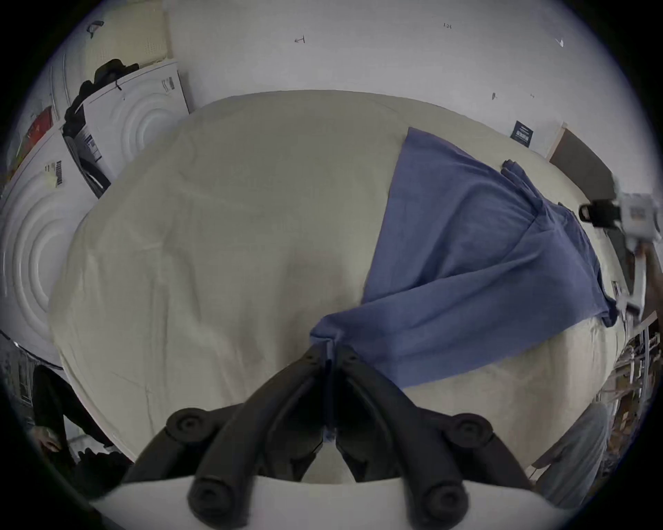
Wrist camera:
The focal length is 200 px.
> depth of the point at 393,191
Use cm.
Estimated at 20.8 cm.
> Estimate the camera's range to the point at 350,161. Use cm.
Around 23.9 cm.
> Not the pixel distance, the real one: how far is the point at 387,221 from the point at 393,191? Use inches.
roughly 2.0 in
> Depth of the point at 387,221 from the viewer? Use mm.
Roughly 184 mm.
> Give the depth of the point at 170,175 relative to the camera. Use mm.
About 235 mm from the camera.
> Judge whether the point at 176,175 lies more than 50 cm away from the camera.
no
